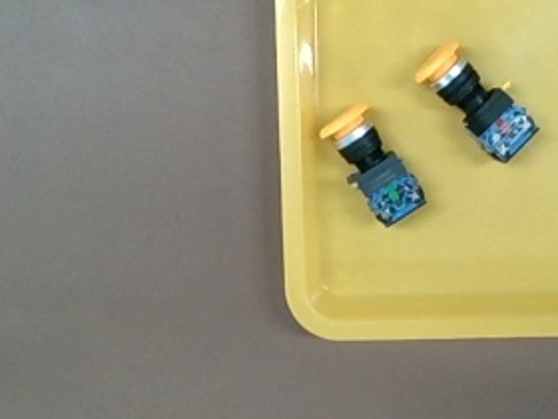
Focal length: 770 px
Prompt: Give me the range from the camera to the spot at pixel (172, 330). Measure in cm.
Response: 56.4 centimeters

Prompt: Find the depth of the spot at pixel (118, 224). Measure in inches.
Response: 22.0 inches

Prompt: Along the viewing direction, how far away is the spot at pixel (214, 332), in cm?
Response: 56.2 centimeters

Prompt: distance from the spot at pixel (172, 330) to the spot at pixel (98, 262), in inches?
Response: 2.8 inches

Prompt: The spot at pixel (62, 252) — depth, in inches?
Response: 22.2 inches

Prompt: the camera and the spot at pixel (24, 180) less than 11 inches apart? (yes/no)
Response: No

